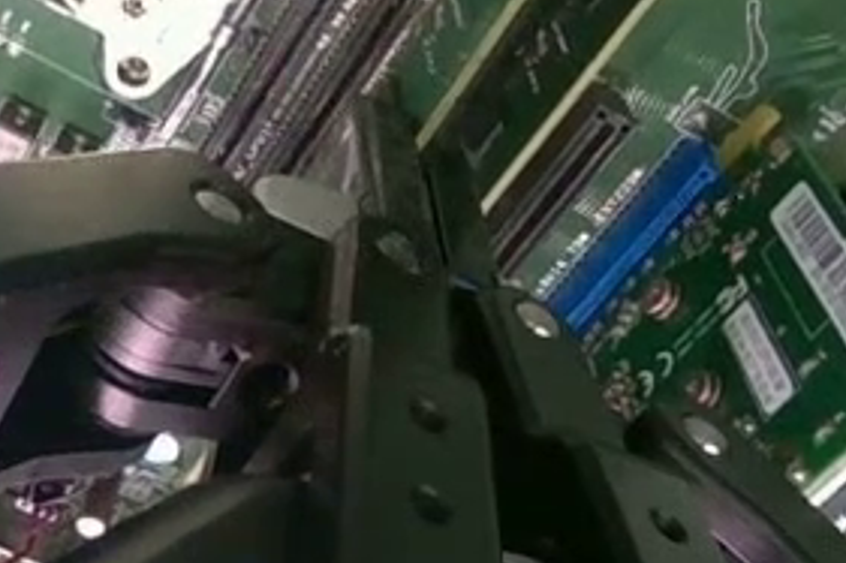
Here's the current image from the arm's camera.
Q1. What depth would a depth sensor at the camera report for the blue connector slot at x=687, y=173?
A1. 19.2 centimetres or so.

